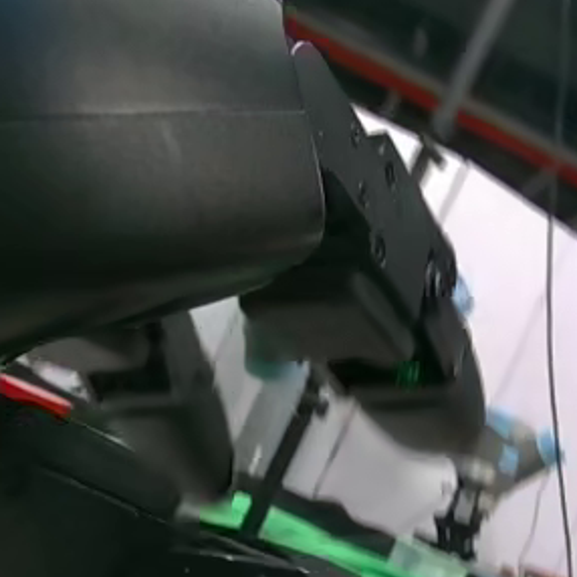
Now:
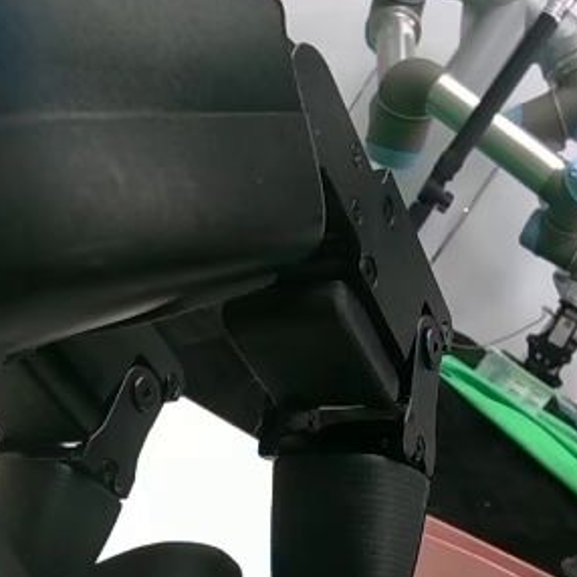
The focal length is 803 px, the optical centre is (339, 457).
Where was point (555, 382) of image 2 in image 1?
[470, 554]
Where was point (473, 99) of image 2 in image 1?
hidden
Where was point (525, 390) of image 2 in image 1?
[441, 571]
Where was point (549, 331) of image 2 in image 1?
[453, 508]
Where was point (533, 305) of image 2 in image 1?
[433, 486]
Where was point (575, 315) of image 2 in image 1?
[474, 488]
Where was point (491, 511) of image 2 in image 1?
out of view
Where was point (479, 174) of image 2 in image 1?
hidden
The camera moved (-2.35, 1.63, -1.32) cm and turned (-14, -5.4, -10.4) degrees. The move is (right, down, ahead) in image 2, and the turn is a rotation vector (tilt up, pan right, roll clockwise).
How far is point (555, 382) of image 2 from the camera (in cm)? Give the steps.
Same point in image 1: (470, 554)
Lens distortion: small
Corrected for the turn = (470, 554) rotated by (14, 5.4, 10.4) degrees = (546, 387)
Disparity in x = 546 - 555 = -9 px, too small to triangulate
Depth ≈ 150.2 cm
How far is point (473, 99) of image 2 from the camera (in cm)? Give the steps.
Same point in image 1: hidden, so can't triangulate
Depth ≈ 147.7 cm
